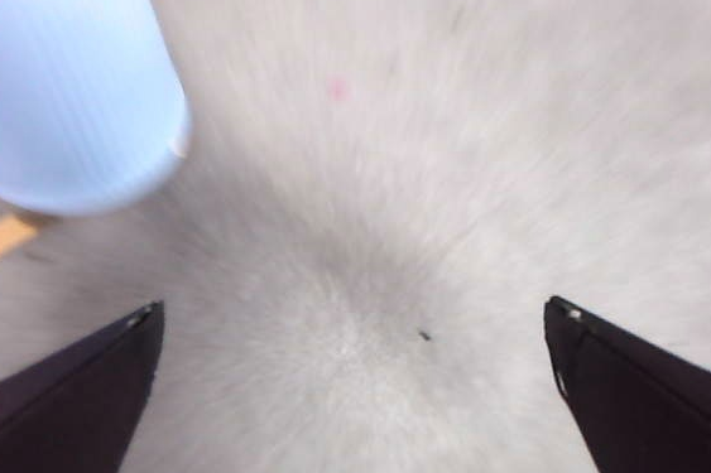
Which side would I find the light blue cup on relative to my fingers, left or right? left
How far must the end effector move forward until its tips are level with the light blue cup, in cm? 4.9
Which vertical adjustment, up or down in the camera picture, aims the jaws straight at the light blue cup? up
